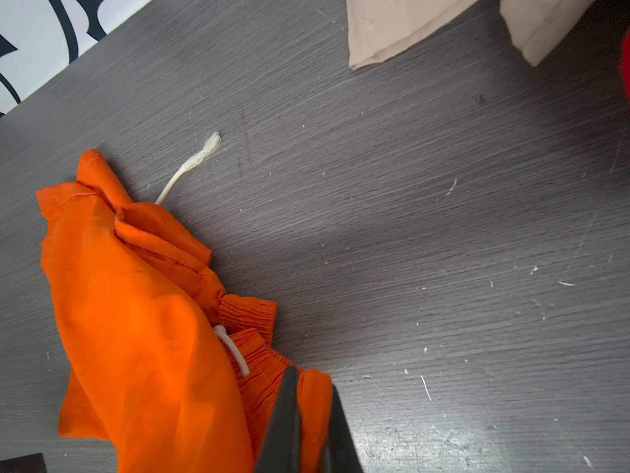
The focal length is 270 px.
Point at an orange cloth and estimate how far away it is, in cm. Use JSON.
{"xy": [144, 293], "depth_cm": 21.1}
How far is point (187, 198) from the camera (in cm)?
28.7
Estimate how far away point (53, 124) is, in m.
0.39
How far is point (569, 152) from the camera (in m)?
0.17
